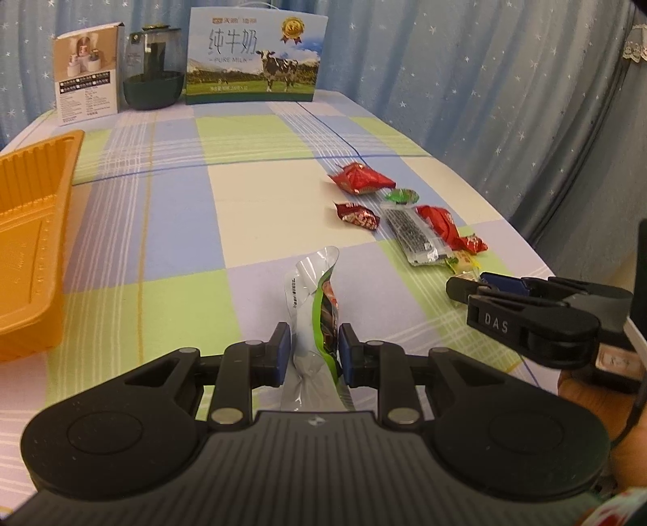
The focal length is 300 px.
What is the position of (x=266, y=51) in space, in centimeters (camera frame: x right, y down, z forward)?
(-9.7, -39.6, 48.4)

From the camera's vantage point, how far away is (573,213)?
879 millimetres

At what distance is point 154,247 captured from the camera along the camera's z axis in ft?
0.77

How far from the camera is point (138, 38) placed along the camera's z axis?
0.36 m

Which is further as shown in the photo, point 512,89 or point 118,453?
point 512,89

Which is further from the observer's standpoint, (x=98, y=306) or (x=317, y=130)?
(x=317, y=130)

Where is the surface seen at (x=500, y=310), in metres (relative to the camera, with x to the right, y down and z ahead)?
(0.103, 0.030, 0.145)

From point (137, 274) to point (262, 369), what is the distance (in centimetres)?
17.1

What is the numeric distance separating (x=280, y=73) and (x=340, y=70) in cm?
28.8

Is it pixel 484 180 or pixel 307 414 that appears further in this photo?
pixel 484 180

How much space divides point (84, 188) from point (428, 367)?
37.6 cm

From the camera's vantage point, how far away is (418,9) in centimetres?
59.2

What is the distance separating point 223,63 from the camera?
468mm

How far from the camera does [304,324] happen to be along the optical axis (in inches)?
5.59

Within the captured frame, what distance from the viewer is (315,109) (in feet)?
1.83

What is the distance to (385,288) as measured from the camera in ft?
0.82

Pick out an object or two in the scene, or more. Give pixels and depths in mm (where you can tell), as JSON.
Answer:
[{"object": "long snack packet", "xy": [320, 291], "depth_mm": 151}, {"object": "dark jug", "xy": [151, 68], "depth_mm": 425}, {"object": "small box", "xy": [89, 73], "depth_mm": 353}, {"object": "orange tray", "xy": [36, 226]}, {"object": "milk carton box", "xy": [254, 56], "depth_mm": 484}]

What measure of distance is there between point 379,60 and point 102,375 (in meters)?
0.89
